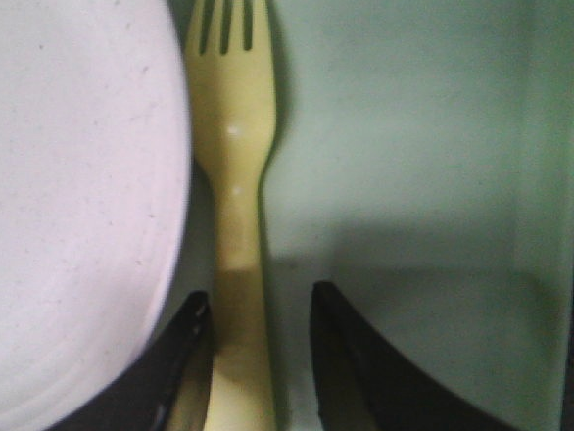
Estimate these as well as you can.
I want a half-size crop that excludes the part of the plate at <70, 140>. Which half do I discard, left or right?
left
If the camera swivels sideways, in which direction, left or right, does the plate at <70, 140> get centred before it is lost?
left
